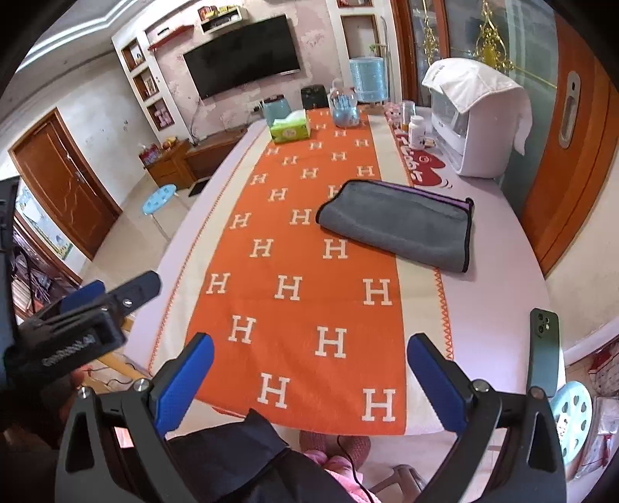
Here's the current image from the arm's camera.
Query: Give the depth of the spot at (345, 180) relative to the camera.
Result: approximately 22.0 inches
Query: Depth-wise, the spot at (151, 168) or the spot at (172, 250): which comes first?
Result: the spot at (172, 250)
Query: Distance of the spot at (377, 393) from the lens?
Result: approximately 11.0 inches
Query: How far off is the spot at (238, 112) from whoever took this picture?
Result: approximately 81.9 inches
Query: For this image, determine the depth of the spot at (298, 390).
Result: approximately 11.9 inches
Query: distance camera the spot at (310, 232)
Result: approximately 18.7 inches
